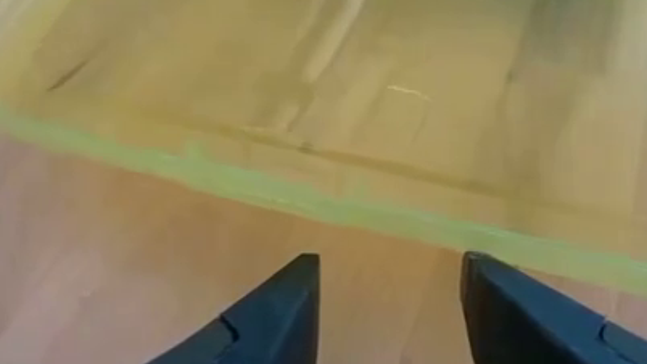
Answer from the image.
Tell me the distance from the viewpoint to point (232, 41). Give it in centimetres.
19.0 centimetres
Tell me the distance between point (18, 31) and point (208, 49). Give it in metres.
0.070 metres
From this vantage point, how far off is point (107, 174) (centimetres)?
15.8 centimetres
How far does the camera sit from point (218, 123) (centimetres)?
16.9 centimetres
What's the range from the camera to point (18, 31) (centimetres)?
18.9 centimetres
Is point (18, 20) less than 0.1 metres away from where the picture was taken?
no
